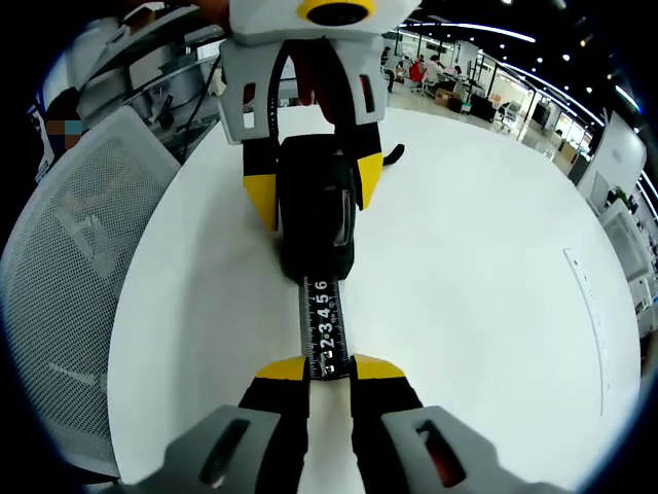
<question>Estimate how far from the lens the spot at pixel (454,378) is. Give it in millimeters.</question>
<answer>116 millimeters</answer>
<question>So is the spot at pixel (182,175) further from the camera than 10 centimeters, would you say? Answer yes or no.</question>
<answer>yes</answer>
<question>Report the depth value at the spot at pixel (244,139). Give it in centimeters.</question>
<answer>10.7 centimeters</answer>
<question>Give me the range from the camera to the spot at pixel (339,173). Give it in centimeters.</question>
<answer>11.4 centimeters</answer>
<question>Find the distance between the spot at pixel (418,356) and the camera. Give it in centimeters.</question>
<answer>12.7 centimeters</answer>
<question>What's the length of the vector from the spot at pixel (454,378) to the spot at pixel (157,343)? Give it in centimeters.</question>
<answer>22.3 centimeters</answer>
